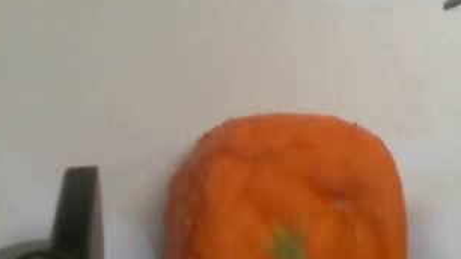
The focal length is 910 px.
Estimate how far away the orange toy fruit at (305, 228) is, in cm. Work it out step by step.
Physical size ≈ 5.6 cm
Edge pixels: (164, 228), (407, 228)
Size in pixels = 407 - 164 = 243 px
Depth = focal length * physical size / size in pixels = 910 * 5.6 / 243 = 21.0 cm
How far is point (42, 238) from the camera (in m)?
0.237
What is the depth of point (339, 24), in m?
0.246
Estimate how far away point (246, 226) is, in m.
0.198
